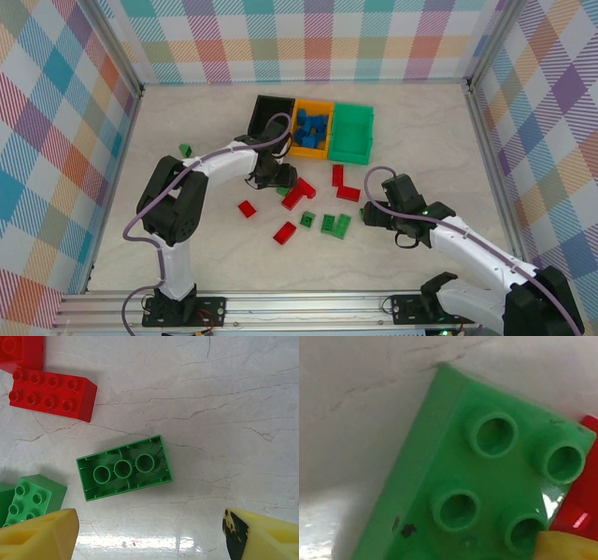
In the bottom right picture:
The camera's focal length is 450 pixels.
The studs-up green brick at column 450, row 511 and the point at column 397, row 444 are 0.022 metres apart.
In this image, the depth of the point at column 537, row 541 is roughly 0.095 metres.
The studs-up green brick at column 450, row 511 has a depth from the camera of 0.092 metres.
